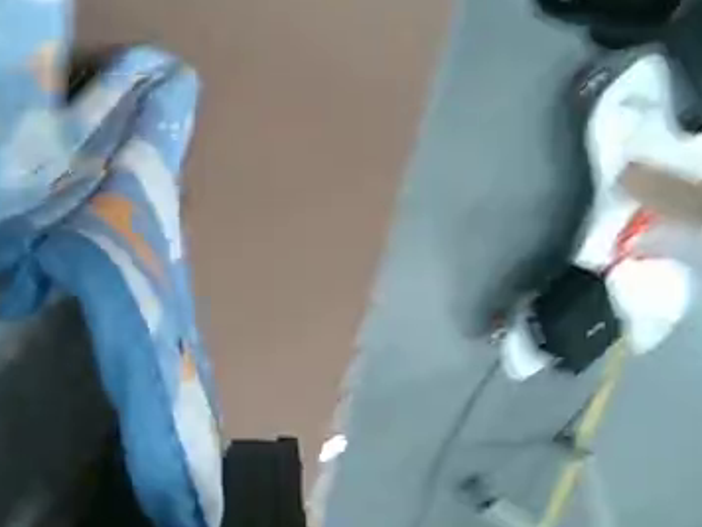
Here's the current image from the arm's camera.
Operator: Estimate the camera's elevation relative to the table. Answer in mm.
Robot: 367 millimetres
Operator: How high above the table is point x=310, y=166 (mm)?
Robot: 0 millimetres
